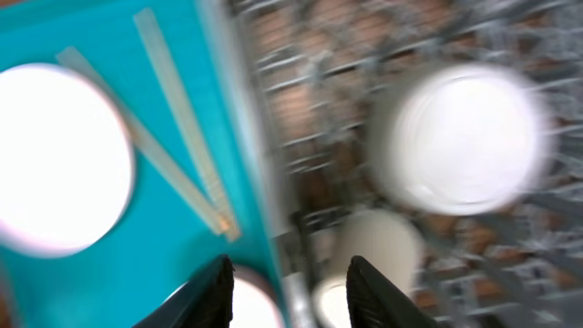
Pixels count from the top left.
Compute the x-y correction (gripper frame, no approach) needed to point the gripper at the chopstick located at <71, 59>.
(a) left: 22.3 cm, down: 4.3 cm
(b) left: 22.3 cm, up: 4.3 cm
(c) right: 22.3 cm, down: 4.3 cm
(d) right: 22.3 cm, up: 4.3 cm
b

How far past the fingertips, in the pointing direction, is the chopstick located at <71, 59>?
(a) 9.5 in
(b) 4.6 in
a

